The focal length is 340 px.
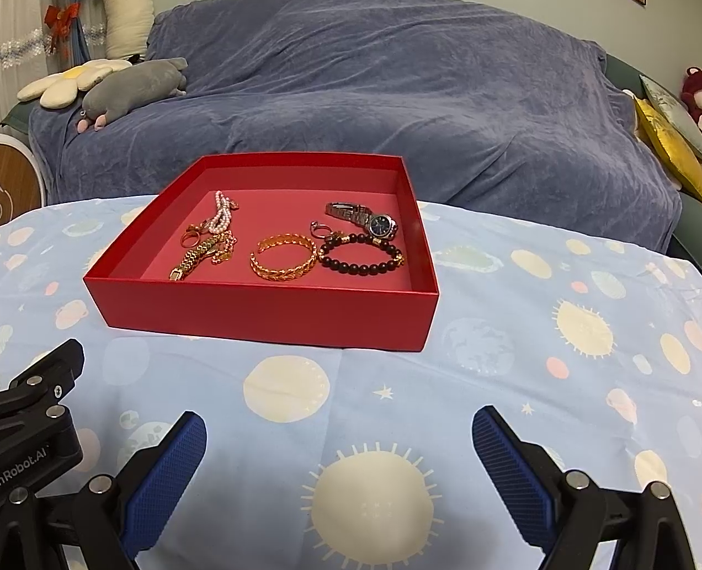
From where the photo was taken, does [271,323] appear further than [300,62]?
No

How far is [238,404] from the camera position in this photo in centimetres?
17.9

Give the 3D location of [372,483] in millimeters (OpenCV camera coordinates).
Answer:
(12, 99, 148)

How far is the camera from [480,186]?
0.77 metres

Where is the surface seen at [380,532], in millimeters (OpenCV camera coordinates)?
(15, 116, 128)

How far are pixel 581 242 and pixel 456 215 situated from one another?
177 millimetres

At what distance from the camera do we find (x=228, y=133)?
0.78 meters

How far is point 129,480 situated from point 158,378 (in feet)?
0.46

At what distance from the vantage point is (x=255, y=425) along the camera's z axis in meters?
0.17

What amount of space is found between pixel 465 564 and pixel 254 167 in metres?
0.41

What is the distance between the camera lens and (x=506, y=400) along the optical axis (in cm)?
18.8

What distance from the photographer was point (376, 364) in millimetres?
207

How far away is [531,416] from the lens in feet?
0.59

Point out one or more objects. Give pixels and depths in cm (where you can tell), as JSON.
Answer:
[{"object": "silver watch", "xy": [364, 217], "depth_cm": 32.7}, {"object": "dark bead bracelet", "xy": [361, 259]}, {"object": "gold bangle", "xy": [282, 259]}, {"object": "shallow red tray", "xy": [259, 311], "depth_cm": 19.7}]

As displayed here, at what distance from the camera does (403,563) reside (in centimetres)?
11.6

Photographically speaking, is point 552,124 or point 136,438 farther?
point 552,124

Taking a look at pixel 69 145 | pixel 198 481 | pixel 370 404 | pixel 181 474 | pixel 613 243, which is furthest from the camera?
pixel 69 145

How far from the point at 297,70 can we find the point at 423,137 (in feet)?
1.95
